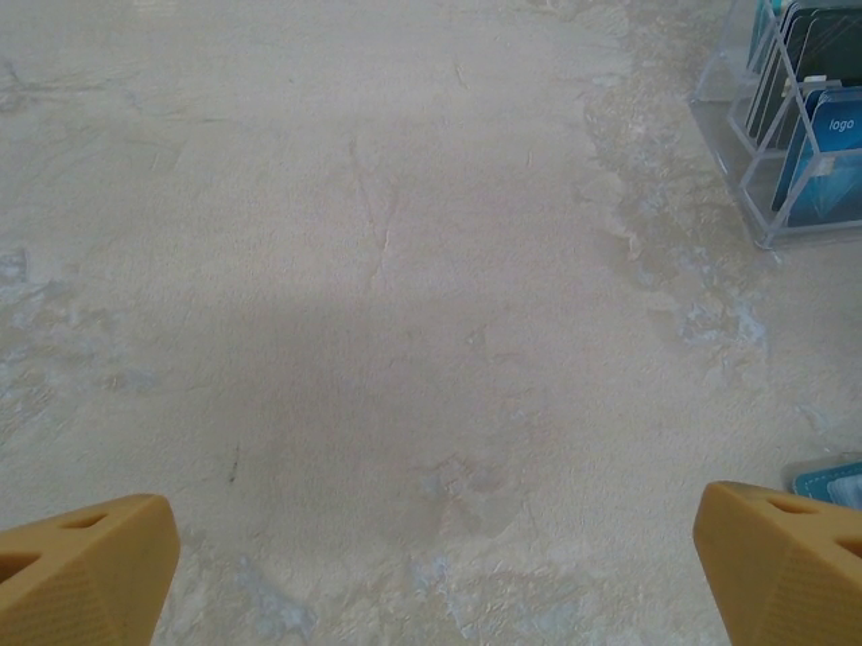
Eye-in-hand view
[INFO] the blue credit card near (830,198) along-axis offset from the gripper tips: 17.4 centimeters
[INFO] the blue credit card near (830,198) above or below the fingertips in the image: Above
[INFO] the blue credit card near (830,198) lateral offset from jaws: Right by 18.6 centimeters
